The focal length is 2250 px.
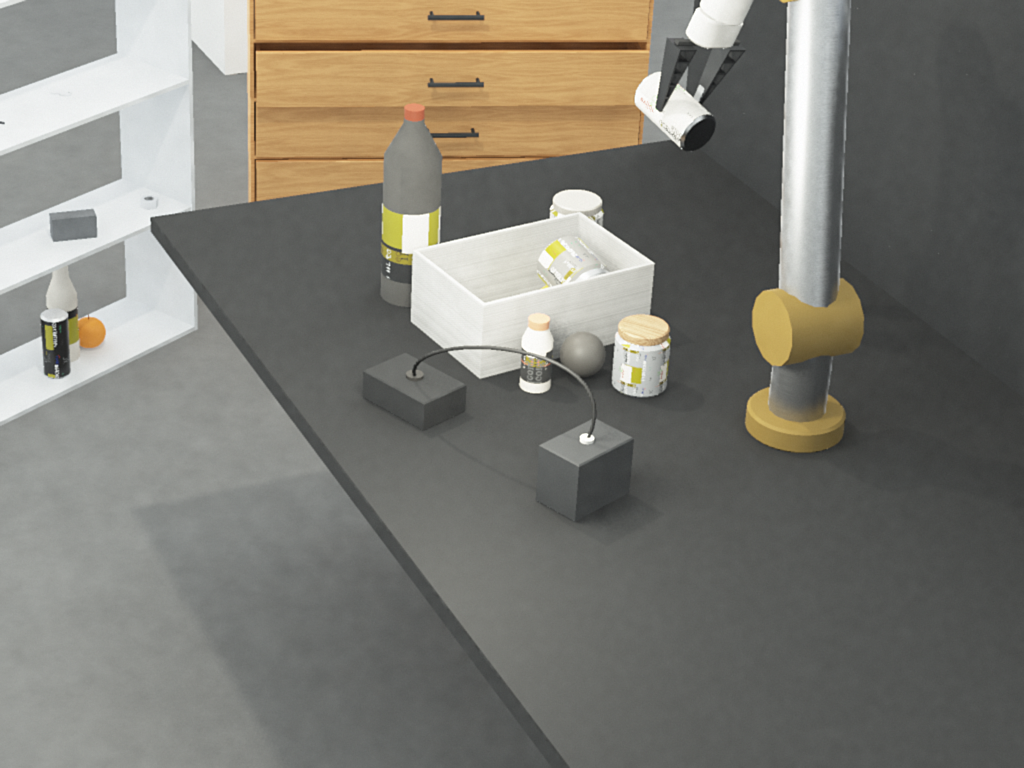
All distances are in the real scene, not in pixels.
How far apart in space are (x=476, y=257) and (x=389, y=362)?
29.7 centimetres

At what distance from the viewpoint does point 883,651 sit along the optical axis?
272.8cm

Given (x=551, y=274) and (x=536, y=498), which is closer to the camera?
(x=536, y=498)

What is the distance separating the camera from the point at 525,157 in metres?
5.062

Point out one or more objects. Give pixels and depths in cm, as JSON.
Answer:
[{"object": "ball", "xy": [583, 353], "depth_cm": 324.4}, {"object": "can", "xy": [676, 114], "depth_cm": 330.6}]

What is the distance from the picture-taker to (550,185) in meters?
3.872

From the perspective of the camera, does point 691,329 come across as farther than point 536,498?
Yes

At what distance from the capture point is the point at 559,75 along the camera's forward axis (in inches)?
186.24

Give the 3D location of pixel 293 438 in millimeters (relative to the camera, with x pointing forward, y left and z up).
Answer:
(4303, 418, -104)

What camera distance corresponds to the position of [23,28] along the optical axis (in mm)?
6111

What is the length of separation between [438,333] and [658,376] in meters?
0.347

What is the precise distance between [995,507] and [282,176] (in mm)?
2198

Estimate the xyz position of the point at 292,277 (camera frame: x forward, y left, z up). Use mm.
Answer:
(3520, 344, 167)

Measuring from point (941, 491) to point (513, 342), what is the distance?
654 millimetres

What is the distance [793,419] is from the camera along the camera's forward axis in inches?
123.34

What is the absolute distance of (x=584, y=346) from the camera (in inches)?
127.80

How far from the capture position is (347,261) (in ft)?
11.740

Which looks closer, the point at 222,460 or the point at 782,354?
the point at 782,354
